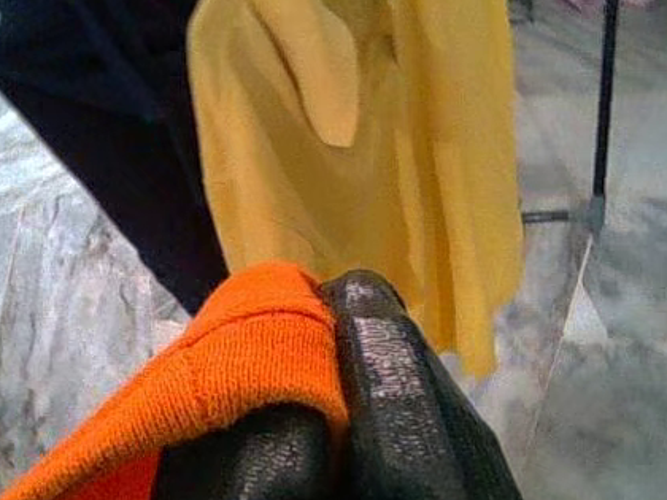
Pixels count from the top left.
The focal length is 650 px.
Input: please estimate depth for pixel <73, 167>
[m]
Output: 0.433 meters.
Input: Estimate the distance that separates pixel <97, 38> and pixel <73, 167>. [m]
Output: 0.090 meters.
Input: Find the distance between pixel <585, 445> and the camera. [m]
Output: 0.888 meters.
Input: I'd like to know which is nearer the camera: pixel <278, 311> or pixel <97, 38>.
Output: Pixel <278, 311>.
Input: what's the real distance pixel <278, 311> to pixel <585, 445>
[m]
Output: 0.920 meters.
Input: Which one is more in the foreground, pixel <666, 194> or pixel <637, 329>?
Output: Pixel <637, 329>.
